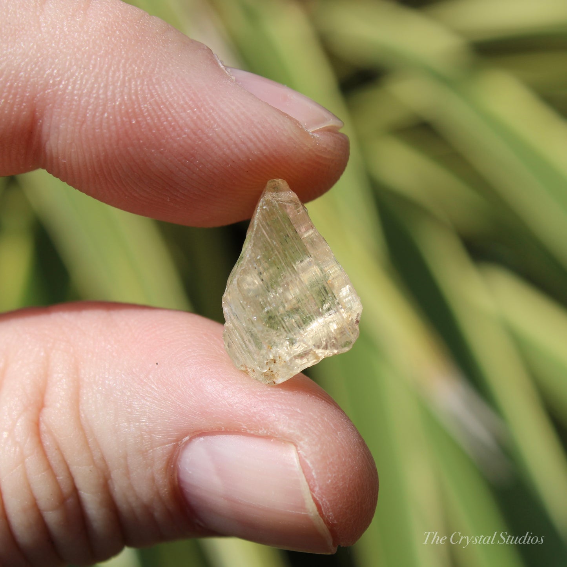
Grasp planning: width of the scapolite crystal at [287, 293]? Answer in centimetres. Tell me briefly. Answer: Looks like 1.2 centimeters.
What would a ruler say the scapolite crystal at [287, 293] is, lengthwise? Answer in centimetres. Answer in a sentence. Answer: It measures roughly 1.8 centimeters.
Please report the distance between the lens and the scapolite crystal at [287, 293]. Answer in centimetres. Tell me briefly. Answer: Around 8.0 centimeters.
